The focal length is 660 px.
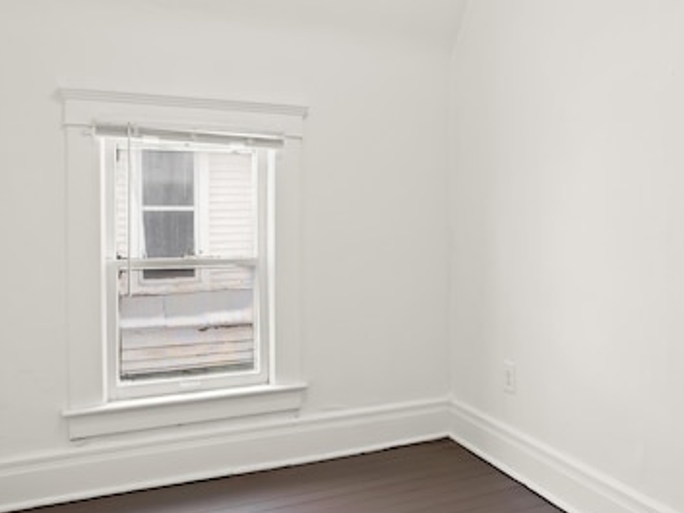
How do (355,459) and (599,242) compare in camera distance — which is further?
(355,459)

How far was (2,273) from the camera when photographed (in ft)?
9.15

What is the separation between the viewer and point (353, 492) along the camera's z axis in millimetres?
2916

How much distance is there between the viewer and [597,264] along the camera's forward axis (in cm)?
250

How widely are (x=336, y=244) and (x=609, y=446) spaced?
153 centimetres

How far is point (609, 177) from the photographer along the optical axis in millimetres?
2405

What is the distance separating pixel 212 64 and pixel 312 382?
1580mm

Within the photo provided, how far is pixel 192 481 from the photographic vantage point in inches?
121

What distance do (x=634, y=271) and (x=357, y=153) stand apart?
4.92 feet

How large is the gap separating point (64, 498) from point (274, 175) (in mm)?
1618

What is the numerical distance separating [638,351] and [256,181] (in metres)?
1.86

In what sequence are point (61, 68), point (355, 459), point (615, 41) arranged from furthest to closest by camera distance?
point (355, 459) → point (61, 68) → point (615, 41)

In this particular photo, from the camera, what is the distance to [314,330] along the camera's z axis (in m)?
3.29

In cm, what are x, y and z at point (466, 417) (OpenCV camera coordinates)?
(64, 82, 342)

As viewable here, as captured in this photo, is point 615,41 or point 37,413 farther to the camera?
point 37,413

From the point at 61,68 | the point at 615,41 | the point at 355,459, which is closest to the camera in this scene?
the point at 615,41

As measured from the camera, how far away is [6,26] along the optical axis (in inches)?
106

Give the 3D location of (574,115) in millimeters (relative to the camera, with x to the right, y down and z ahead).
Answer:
(947, -574, 2565)

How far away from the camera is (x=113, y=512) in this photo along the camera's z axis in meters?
2.79

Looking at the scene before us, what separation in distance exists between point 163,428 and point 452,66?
89.1 inches

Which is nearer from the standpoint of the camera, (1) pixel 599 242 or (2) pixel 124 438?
(1) pixel 599 242

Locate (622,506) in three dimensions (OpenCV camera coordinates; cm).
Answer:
(102, 90, 240)

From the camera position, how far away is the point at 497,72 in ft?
10.0
